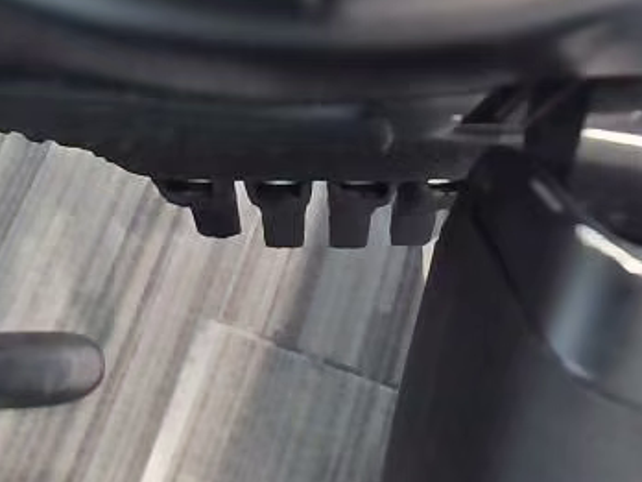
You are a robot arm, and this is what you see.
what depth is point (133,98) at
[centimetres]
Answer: About 6.2 centimetres.
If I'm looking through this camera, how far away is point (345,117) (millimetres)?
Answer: Somewhere near 67 millimetres.
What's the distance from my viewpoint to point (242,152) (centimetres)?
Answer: 8.2 centimetres or so.
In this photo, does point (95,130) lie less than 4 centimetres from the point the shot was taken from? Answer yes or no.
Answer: No
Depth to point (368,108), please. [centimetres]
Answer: Point (368,108) sits about 6.4 centimetres away.
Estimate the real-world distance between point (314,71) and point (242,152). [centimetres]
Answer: About 3.0 centimetres, straight-line.
